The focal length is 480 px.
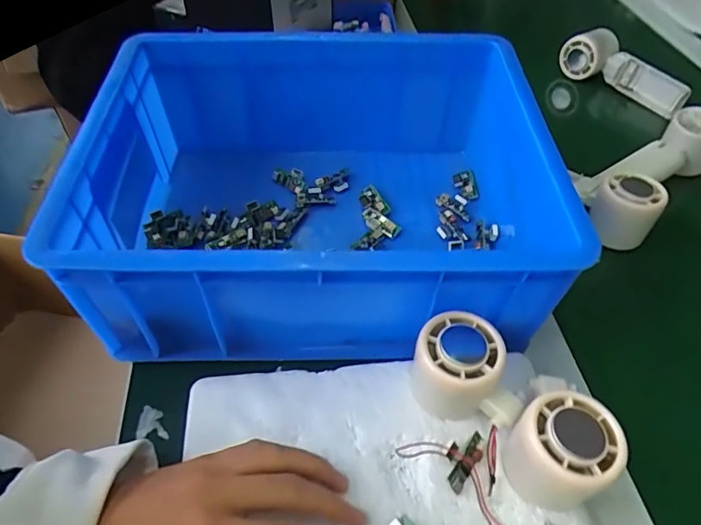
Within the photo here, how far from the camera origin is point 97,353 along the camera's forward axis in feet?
3.838

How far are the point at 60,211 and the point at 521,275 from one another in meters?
0.288

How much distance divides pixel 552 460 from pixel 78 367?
119.6cm

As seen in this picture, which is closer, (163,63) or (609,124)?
(163,63)

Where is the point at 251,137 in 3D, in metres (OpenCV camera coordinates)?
(-0.099, -0.125, 0.485)

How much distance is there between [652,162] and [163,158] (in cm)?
50.1

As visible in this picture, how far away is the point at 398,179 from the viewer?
485 mm

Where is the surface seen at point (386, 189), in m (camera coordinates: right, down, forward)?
(0.035, -0.072, 0.478)

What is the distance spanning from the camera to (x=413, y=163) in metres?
0.495

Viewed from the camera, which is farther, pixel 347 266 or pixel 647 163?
pixel 647 163

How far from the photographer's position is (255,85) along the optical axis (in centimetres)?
42.7

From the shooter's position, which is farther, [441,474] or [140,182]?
[140,182]

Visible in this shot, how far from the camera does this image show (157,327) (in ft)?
1.123

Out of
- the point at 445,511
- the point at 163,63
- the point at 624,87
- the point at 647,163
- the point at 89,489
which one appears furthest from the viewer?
the point at 624,87

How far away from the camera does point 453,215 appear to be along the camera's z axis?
1.491 feet

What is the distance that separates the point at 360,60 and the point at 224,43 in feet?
0.398

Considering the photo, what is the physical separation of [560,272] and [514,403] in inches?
3.46

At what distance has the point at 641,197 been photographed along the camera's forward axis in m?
0.436

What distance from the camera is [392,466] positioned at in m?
0.318

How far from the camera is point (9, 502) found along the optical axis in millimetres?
255

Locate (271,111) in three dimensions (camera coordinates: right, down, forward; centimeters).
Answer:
(-7.3, -13.9, 44.7)

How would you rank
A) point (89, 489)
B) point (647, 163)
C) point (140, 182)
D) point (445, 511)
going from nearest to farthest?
point (89, 489) < point (445, 511) < point (140, 182) < point (647, 163)

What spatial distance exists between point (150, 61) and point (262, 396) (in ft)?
0.949
